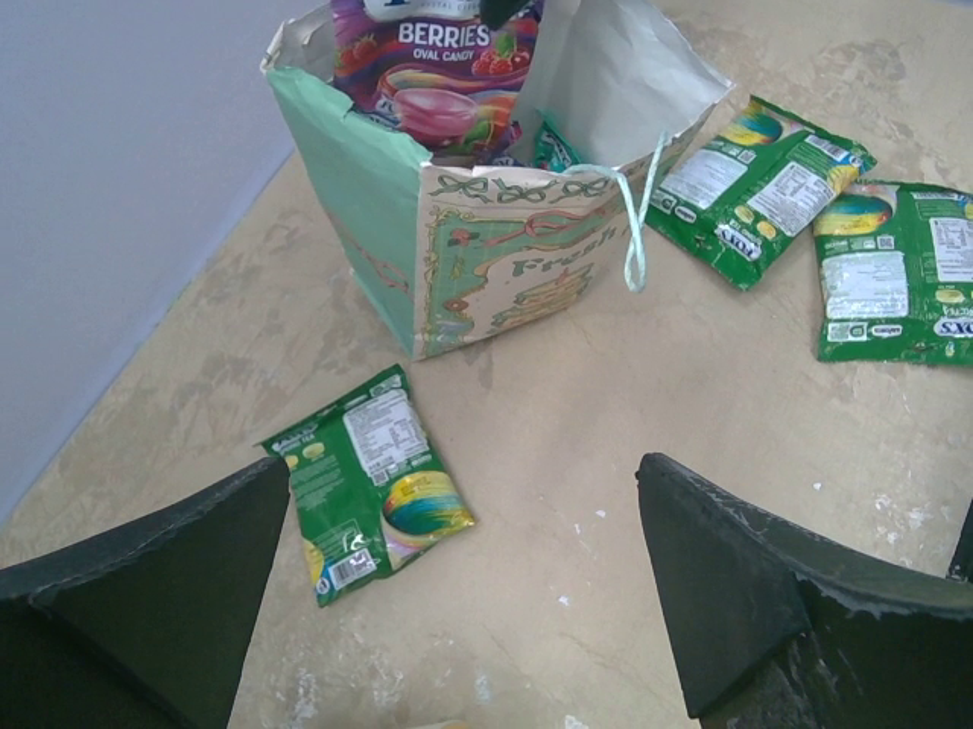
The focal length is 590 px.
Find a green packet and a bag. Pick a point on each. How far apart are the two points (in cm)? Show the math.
Green packet: pixel (741, 198), depth ≈ 51.4 cm
Bag: pixel (893, 242), depth ≈ 47.9 cm
Difference in the image plane ≈ 12.0 cm
Depth difference = 51.4 − 47.9 = 3.5 cm
Straight-line distance = √(difference in the image plane² + depth difference²) = √(12.0² + 3.5²) = 12.5 cm
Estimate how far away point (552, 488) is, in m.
0.478
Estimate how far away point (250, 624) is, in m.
0.124
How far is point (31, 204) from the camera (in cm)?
47.2
